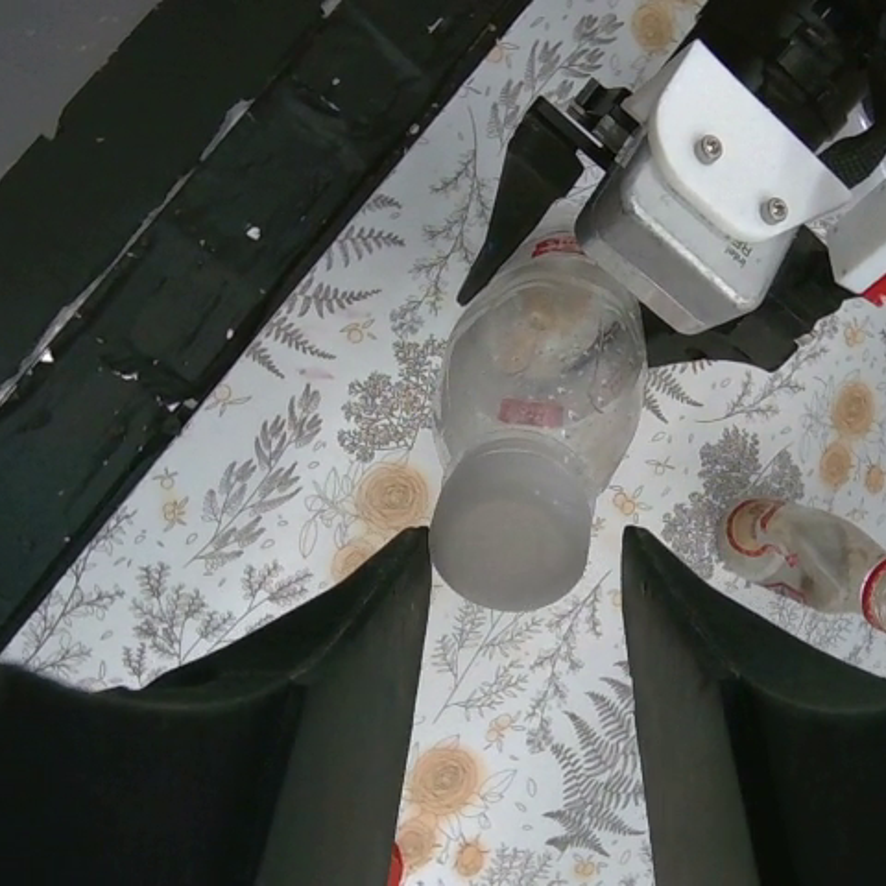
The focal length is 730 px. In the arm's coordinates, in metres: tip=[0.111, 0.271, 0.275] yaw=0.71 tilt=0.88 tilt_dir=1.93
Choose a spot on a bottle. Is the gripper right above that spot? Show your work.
Bottle: at (800, 552)
Where the gripper would land: (525, 544)
Error right in the image: about 0.242 m
Error up in the image: about -0.058 m
Image right, in the arm's axes = (cos(yaw), sin(yaw)) = (cos(0.71), sin(0.71)) = (0.758, 0.652)
Image up, in the arm's axes = (-sin(yaw), cos(yaw)) = (-0.652, 0.758)
Move = error right * image right + error up * image up = 0.242 * (0.758, 0.652) + (-0.058) * (-0.652, 0.758) = (0.221, 0.114) m
New position = tip + move = (0.111, 0.271) + (0.221, 0.114) = (0.332, 0.385) m
Distance to move = sqrt(0.221^2 + 0.114^2) = 0.249 m
Lined up (within 0.02 m)? 0.249 >= 0.02, so no
